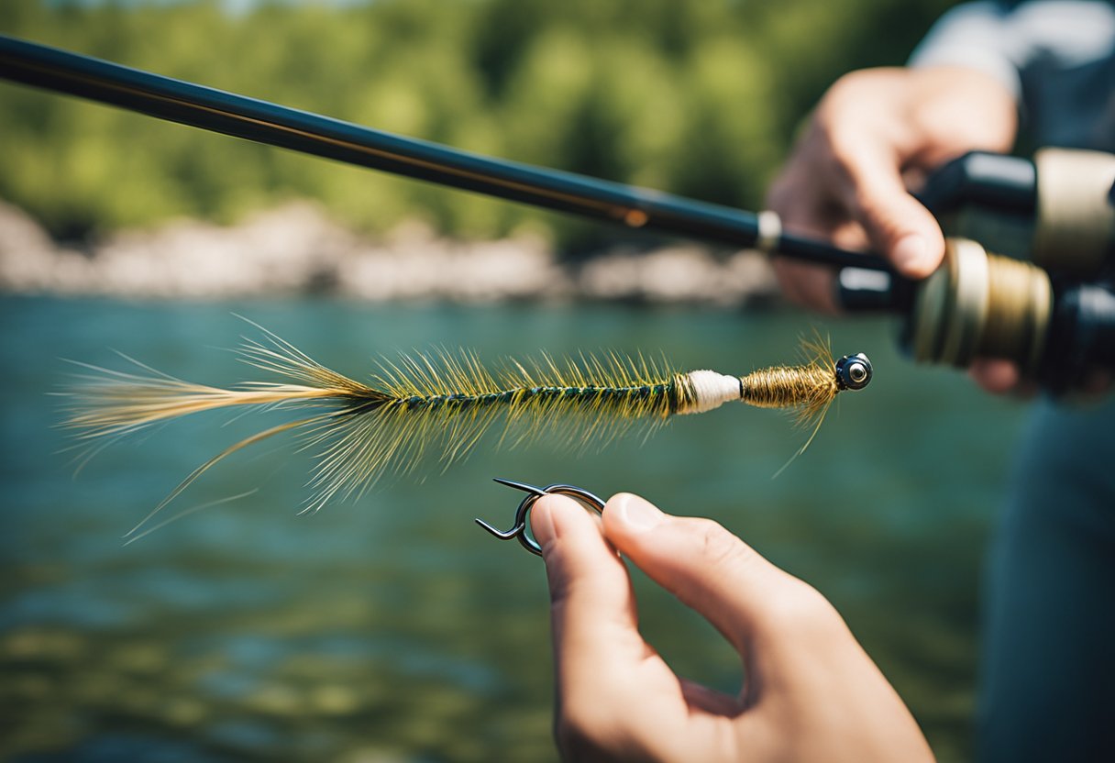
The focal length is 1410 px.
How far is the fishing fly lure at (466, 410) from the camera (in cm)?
35.2
